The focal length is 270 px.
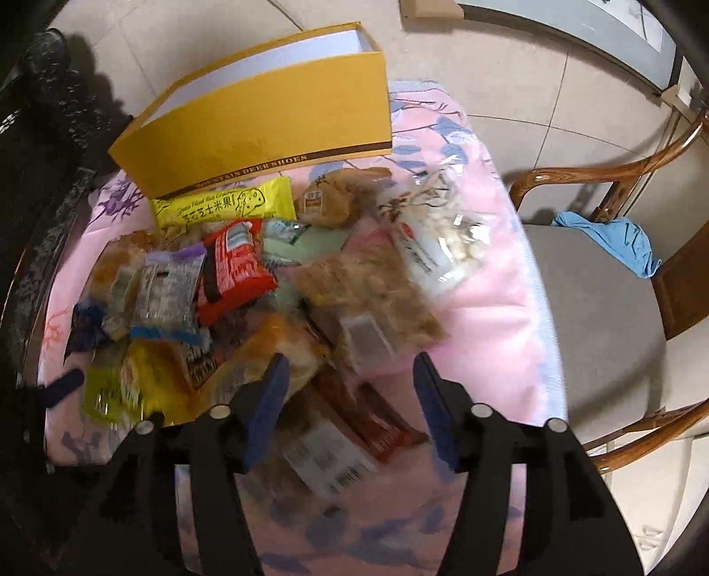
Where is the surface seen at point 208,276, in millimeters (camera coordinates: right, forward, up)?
(-100, 171, 10)

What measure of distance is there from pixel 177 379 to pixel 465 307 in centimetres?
21.7

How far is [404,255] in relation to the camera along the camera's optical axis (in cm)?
18.0

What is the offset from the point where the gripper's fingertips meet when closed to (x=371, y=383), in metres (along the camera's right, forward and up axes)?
(0.011, 0.029, -0.020)

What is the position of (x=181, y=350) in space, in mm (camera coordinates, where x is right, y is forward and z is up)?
(-127, 172, -45)

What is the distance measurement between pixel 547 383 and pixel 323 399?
0.152 meters

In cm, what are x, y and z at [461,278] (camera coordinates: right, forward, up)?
(7.7, 18.2, 0.8)

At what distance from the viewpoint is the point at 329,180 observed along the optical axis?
20.2cm

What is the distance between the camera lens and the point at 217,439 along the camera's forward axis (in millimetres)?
60

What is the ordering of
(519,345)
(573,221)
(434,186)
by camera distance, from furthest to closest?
(573,221), (434,186), (519,345)

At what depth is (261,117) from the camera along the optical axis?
8.28 inches

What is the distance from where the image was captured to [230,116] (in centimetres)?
20.2

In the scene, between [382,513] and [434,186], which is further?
[434,186]

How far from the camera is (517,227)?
0.660 ft

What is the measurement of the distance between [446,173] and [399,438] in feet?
0.591

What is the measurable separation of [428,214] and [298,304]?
0.354 feet

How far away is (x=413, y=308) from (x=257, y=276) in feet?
0.320

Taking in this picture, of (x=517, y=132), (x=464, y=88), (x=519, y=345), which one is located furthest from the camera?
(x=517, y=132)

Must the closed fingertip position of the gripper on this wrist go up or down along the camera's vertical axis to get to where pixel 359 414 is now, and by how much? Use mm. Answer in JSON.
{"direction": "down", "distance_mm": 35}

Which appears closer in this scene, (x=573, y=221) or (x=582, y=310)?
(x=582, y=310)

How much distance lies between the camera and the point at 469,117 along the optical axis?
420mm

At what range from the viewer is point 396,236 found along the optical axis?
18.6cm

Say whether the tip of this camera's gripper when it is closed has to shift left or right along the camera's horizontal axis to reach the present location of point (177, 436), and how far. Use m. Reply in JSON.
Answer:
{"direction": "left", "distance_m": 0.057}

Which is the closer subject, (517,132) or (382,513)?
(382,513)

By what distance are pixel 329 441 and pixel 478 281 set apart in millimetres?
148

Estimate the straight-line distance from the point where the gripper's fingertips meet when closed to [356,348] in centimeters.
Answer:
1.5

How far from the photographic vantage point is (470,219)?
0.178 m
